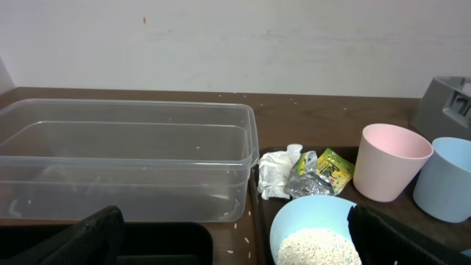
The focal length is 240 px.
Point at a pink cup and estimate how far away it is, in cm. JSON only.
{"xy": [390, 174], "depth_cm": 27.7}
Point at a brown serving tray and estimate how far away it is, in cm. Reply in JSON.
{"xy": [452, 234], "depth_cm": 27.6}
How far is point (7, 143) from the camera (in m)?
0.296
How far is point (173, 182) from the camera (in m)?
0.241
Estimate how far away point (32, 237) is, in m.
0.226
